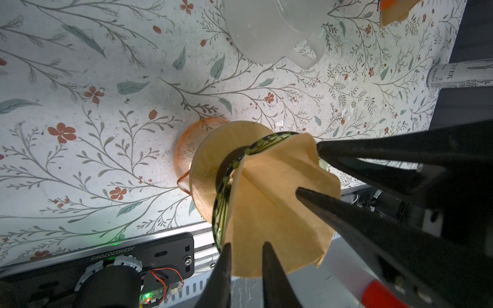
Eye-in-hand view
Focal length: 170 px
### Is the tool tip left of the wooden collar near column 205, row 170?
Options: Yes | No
No

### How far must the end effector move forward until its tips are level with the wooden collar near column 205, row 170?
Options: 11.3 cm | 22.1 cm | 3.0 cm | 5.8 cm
5.8 cm

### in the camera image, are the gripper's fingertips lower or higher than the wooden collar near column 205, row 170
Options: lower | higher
lower

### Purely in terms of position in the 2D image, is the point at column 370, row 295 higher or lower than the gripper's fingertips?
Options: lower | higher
lower

